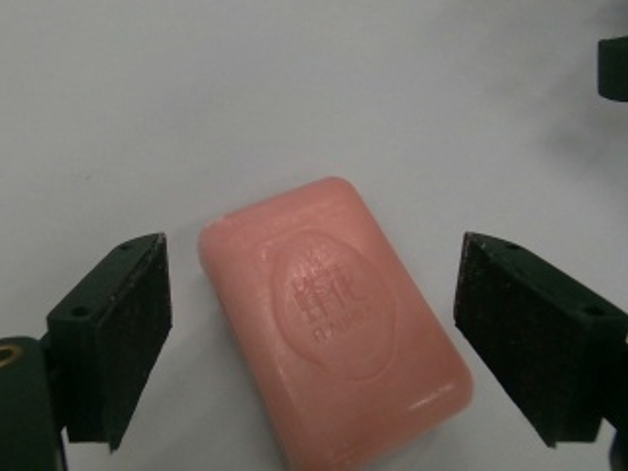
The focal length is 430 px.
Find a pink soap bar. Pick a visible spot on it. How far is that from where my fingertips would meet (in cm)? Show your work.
Where the fingertips would meet: pixel (305, 264), depth ≈ 11.4 cm
Pink soap bar: pixel (362, 377), depth ≈ 10.7 cm
Forward = object depth - fingertip depth = 10.7 - 11.4 = -0.7 cm
Right of the fingertips ≈ 1.4 cm
Down from the fingertips ≈ 2.8 cm
Total distance = √(forward² + right² + down²) = √((-0.7)² + 1.4² + 2.8²) = 3.2 cm
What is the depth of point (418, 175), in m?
0.167
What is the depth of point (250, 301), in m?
0.115
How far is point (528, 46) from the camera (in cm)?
20.3
